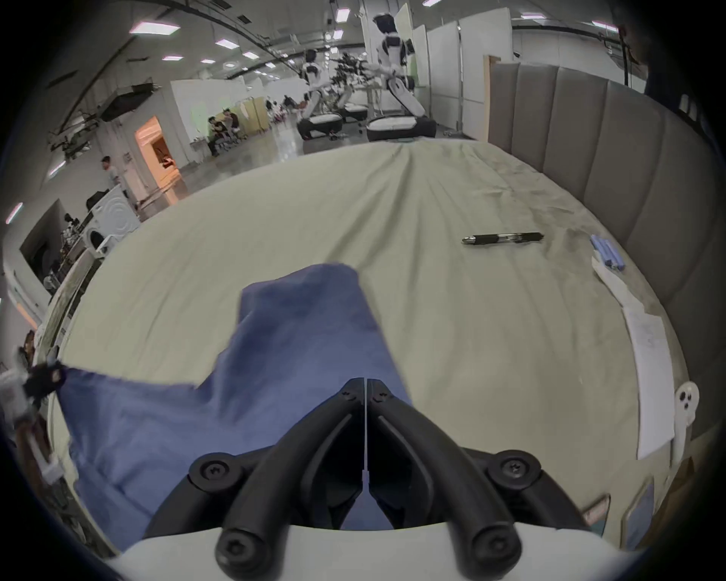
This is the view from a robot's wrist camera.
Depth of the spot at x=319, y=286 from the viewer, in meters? 0.216m.
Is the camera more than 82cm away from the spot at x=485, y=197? No.
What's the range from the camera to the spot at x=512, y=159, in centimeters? 46.9cm.
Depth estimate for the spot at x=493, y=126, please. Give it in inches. 20.9in.
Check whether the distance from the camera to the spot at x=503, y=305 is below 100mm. No.
